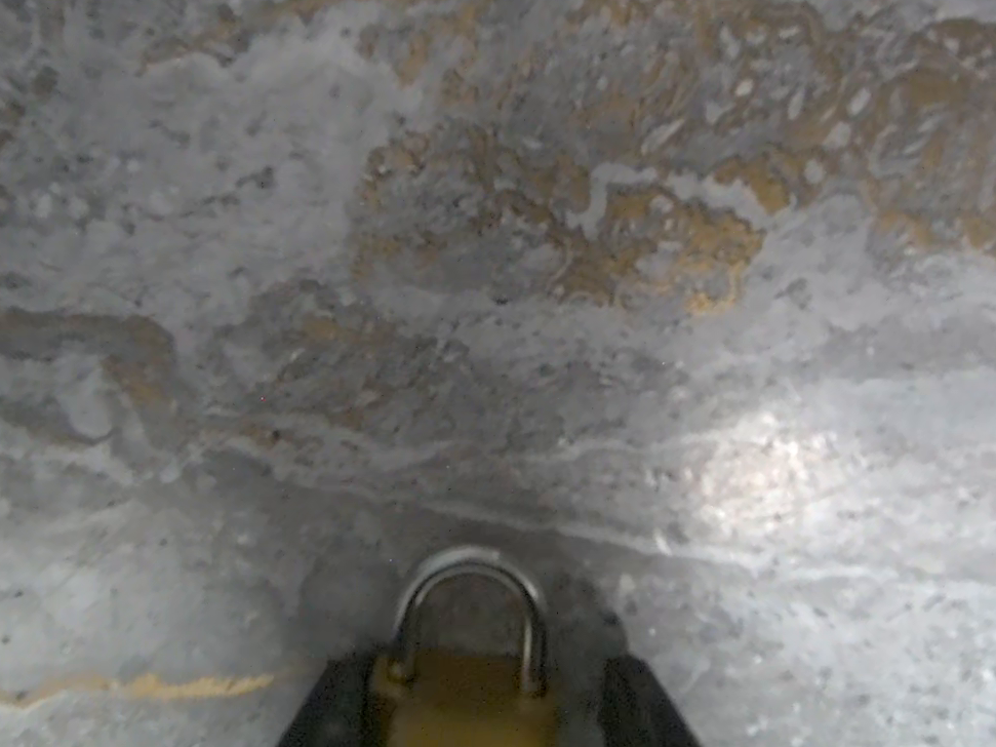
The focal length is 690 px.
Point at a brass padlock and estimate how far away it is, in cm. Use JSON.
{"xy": [466, 715], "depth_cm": 8.8}
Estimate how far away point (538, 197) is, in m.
0.085
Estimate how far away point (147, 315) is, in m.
0.089
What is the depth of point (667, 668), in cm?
9.6
